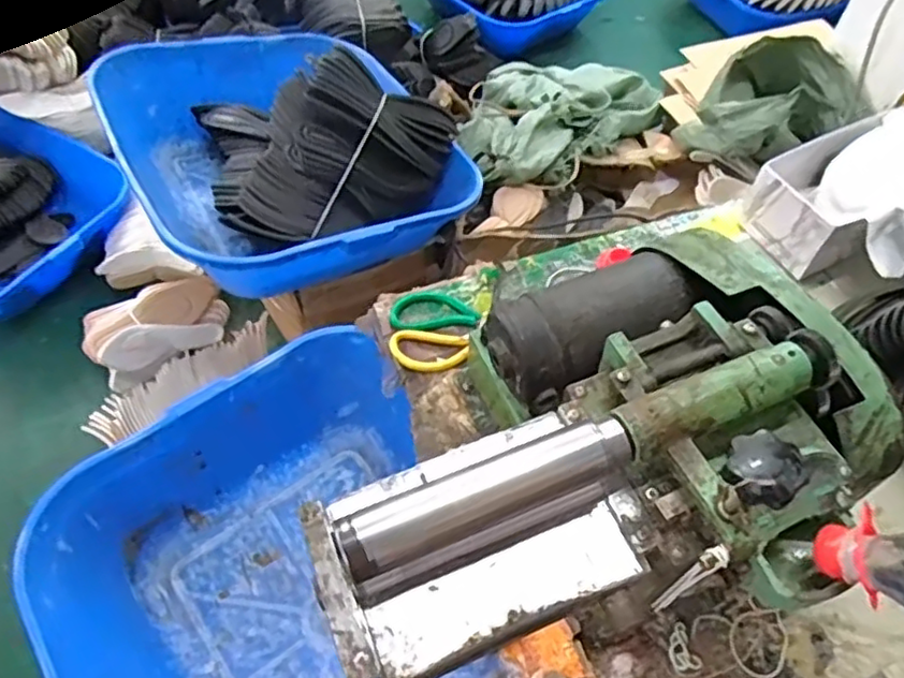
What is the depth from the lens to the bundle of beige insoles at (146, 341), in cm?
128.5
